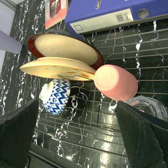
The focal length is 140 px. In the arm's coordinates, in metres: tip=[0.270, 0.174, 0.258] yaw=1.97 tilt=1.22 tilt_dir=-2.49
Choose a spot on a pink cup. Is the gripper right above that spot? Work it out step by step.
Pink cup: at (116, 83)
Where the gripper would land: (132, 114)
Offset right in the picture ~ 0.009 m (as if seen from straight overhead; perspective puts the point's pixel left of the landing spot)
Offset up in the picture ~ 0.049 m
Picture right, in the arm's axes = (cos(yaw), sin(yaw)) = (cos(1.97), sin(1.97)) = (-0.389, 0.921)
Picture up, in the arm's axes = (-sin(yaw), cos(yaw)) = (-0.921, -0.389)
Move = offset right * picture right + offset up * picture up = 0.009 * (-0.389, 0.921) + 0.049 * (-0.921, -0.389) = (-0.049, -0.011) m
Target = tip + move = (0.270, 0.174) + (-0.049, -0.011) = (0.221, 0.163) m
Length of the move = sqrt((-0.049)**2 + (-0.011)**2) = 0.050 m
Lined up (within 0.02 m)? 0.050 >= 0.02, so no
